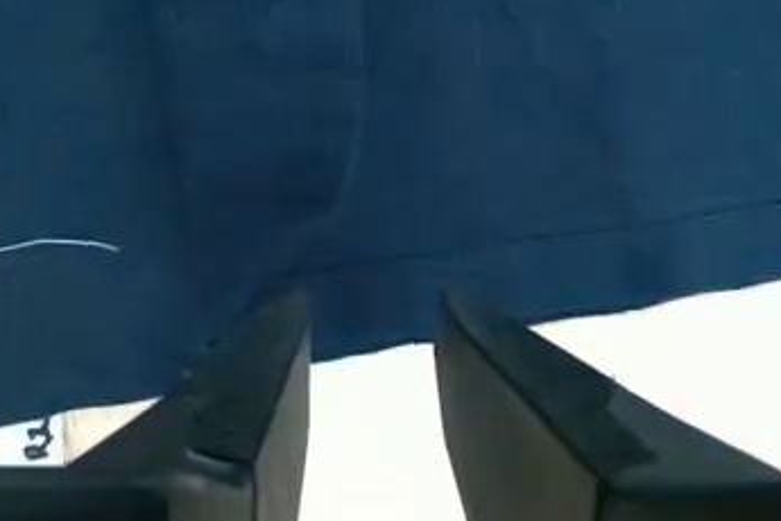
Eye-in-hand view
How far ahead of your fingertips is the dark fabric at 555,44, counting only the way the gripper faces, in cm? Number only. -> 3.5
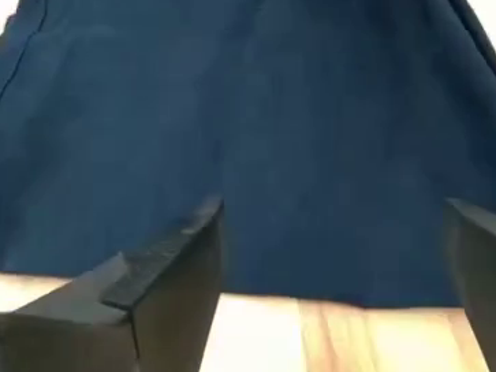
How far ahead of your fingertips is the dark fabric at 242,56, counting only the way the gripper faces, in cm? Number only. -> 9.9
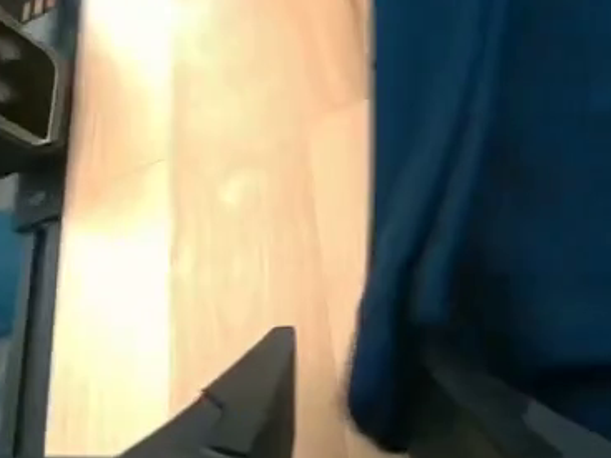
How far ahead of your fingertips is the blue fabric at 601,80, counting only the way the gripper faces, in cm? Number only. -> 2.5
